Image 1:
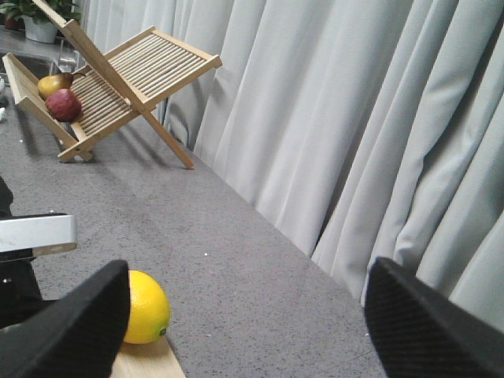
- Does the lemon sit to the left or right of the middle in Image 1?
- left
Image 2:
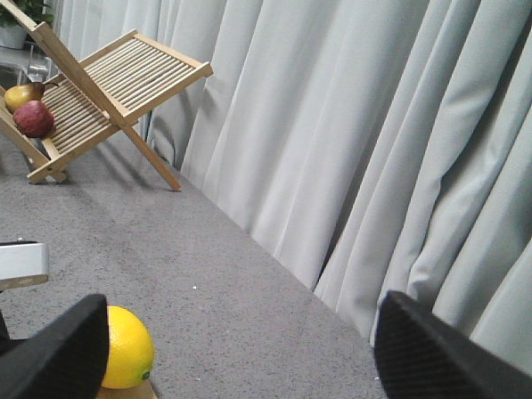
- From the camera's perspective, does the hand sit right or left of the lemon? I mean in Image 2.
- right
